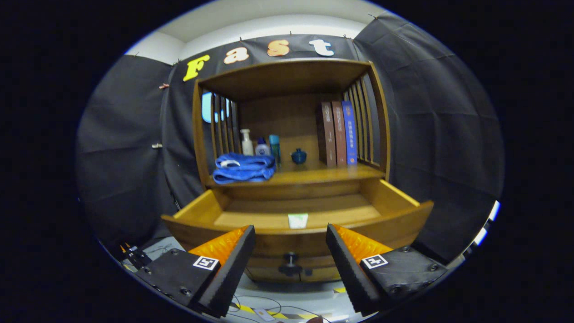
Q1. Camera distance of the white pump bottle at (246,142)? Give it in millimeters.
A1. About 588 mm

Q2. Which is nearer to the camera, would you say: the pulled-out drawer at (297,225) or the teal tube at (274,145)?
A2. The pulled-out drawer

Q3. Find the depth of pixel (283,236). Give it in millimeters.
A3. About 173 mm

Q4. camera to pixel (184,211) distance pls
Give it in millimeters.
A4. About 260 mm

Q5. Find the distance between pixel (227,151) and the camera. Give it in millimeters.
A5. About 564 mm

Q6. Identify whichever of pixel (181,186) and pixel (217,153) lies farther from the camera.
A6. Pixel (181,186)

